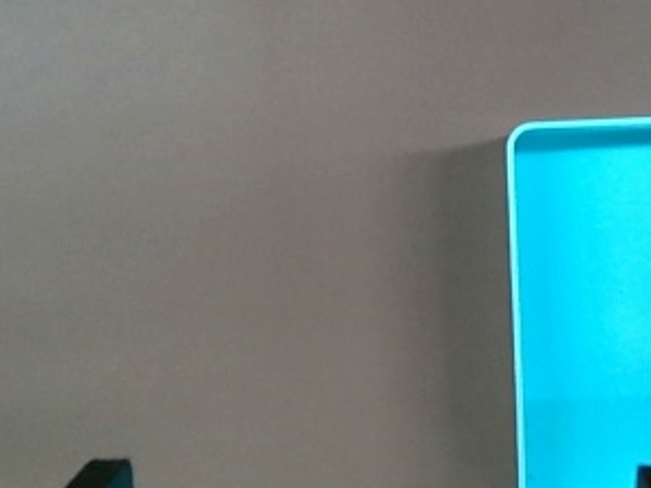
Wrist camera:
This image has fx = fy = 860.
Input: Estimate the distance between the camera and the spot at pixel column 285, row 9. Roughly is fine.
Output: 0.56 meters
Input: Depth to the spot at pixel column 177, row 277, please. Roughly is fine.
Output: 0.59 meters
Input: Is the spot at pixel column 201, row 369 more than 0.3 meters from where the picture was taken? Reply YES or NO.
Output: YES
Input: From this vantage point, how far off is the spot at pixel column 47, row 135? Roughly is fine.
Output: 0.59 meters
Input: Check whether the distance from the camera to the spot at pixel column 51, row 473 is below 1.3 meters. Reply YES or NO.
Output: YES
